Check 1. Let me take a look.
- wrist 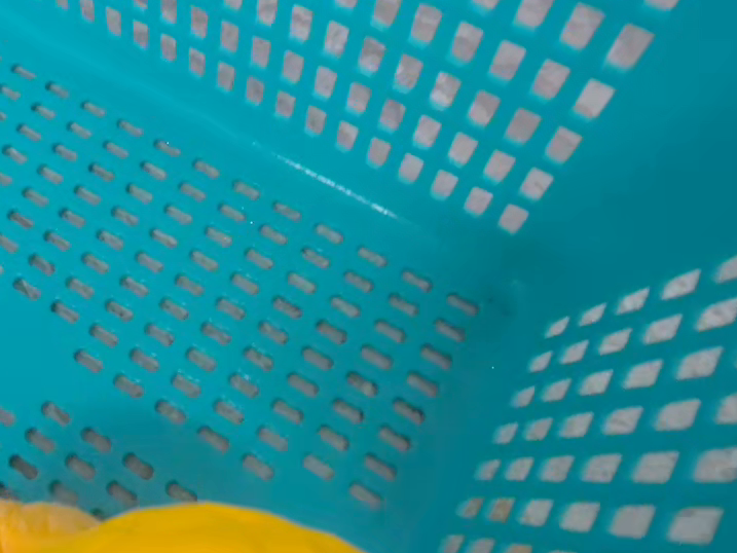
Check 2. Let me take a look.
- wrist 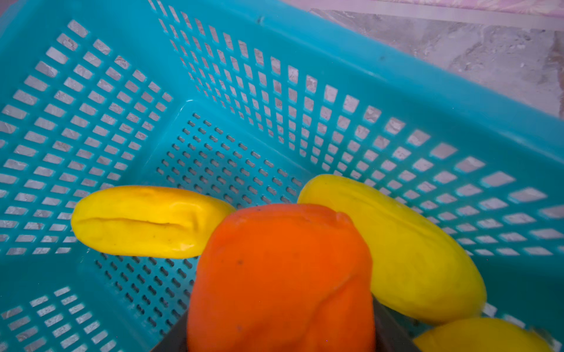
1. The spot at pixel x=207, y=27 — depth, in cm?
roughly 10.7 cm
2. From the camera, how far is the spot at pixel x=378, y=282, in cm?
roughly 10.4 cm
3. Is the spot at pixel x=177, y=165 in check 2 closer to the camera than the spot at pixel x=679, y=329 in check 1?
no
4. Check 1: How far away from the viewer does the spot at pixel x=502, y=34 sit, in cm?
roughly 18.4 cm
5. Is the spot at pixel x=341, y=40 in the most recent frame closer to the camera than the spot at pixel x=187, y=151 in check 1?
yes
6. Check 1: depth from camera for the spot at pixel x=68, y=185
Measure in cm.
roughly 21.9 cm
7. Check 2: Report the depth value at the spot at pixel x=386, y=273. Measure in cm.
roughly 10.4 cm
